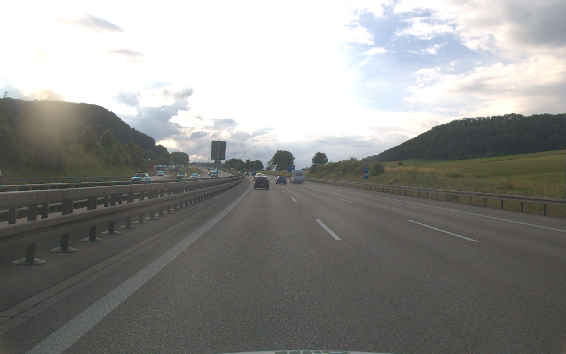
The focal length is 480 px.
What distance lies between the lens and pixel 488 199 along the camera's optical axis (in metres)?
30.0

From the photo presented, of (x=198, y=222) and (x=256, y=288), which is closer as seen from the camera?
(x=256, y=288)

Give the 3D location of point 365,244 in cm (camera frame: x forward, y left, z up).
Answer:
(1090, -180, -153)

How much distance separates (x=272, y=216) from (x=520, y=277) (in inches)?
447

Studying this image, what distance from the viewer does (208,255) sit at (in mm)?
9072

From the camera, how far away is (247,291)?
6326mm

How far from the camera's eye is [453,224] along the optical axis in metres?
15.7

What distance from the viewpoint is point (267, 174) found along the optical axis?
169 ft

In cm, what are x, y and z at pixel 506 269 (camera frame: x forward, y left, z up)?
(800, -367, -153)

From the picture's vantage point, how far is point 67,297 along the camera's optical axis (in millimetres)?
5849

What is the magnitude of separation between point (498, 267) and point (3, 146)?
52347mm

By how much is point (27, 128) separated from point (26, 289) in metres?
64.2

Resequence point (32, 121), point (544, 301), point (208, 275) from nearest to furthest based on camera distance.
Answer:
point (544, 301), point (208, 275), point (32, 121)

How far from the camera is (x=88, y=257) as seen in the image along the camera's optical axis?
859cm

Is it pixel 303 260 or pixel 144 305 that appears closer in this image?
pixel 144 305

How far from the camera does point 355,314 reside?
5335 mm

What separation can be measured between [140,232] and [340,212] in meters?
10.3

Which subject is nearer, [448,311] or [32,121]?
[448,311]

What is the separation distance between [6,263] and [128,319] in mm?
3806

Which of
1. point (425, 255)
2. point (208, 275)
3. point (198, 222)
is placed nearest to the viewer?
point (208, 275)

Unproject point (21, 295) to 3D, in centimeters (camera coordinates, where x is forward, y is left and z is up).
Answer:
(577, 323, -141)

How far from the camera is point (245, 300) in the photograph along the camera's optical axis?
581 centimetres

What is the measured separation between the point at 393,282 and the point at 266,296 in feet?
6.73
